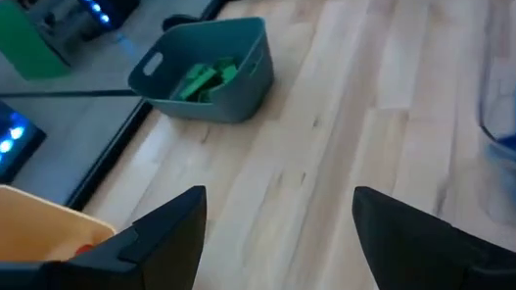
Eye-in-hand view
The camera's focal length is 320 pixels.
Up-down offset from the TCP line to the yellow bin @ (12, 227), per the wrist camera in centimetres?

It's 15.8 cm down.

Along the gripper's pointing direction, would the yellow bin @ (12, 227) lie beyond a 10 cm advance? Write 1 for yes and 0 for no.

1

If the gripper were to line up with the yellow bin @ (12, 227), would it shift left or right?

Left for the yellow bin @ (12, 227).

